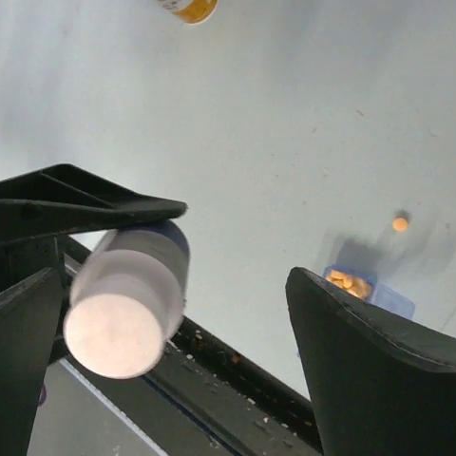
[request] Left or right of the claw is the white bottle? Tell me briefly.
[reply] Left!
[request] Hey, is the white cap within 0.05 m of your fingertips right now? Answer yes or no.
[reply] yes
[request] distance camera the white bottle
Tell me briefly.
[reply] It's 0.154 m away.
